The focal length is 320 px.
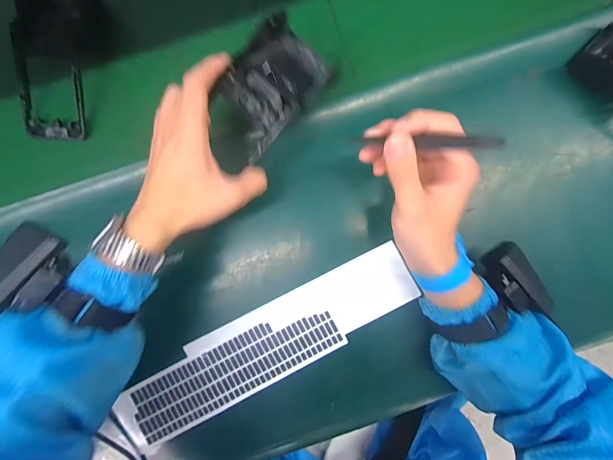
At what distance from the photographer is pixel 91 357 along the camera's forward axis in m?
0.263

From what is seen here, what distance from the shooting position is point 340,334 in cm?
36.2

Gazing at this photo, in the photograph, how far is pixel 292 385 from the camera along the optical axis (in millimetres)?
369

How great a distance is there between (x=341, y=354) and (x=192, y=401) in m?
0.176

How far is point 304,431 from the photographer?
371 millimetres

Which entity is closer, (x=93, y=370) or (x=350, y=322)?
(x=93, y=370)

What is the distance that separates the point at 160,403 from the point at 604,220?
0.550 metres

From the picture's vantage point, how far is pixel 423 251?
0.842ft

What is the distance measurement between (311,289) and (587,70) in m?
0.389

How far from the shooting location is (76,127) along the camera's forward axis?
39.1 cm

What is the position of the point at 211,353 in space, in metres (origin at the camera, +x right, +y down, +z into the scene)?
(-0.105, 0.139, 0.374)

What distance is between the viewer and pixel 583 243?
1.151 ft

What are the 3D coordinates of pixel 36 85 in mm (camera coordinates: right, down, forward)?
(-316, -172, 396)

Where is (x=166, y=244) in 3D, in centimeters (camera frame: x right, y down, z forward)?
(-11.6, 1.2, 27.9)

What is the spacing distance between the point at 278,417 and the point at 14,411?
0.767ft

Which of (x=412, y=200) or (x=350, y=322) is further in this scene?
(x=350, y=322)

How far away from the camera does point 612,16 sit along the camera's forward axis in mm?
328

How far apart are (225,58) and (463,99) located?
0.255m

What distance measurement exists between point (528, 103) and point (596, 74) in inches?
2.70

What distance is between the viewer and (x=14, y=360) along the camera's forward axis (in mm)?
239

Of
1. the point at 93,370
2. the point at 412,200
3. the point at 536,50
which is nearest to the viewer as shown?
the point at 412,200

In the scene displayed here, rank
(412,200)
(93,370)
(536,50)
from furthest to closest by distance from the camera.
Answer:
(536,50) → (93,370) → (412,200)

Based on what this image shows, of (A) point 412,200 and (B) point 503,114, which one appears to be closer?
(A) point 412,200
